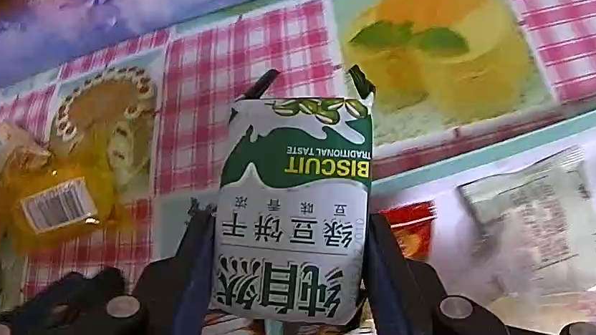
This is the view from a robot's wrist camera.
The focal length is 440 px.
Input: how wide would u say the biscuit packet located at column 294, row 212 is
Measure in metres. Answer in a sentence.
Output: Width-wise, the biscuit packet located at column 294, row 212 comes in at 0.039 m.
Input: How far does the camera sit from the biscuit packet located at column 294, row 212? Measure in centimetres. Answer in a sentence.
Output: The depth of the biscuit packet located at column 294, row 212 is 11.0 cm.
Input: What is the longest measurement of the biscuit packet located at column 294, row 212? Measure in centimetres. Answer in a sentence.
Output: At full length, the biscuit packet located at column 294, row 212 measures close to 6.0 cm.
